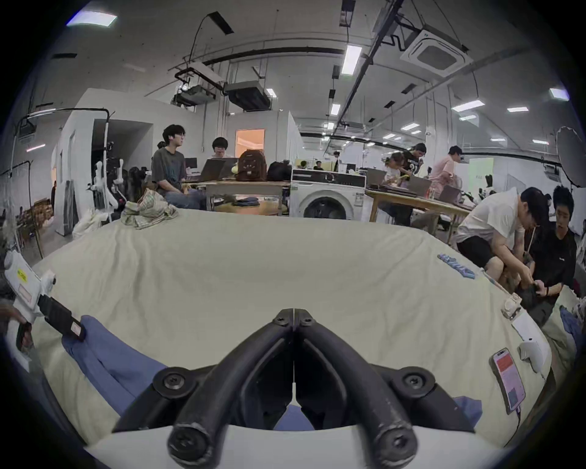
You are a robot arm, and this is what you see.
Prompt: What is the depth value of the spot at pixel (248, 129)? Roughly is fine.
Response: It's about 544 cm away.

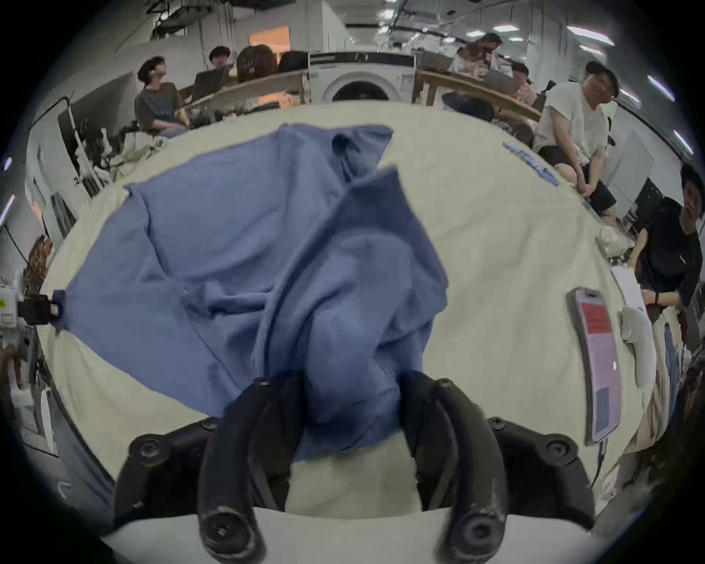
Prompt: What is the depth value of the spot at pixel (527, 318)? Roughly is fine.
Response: It's about 13 cm away.

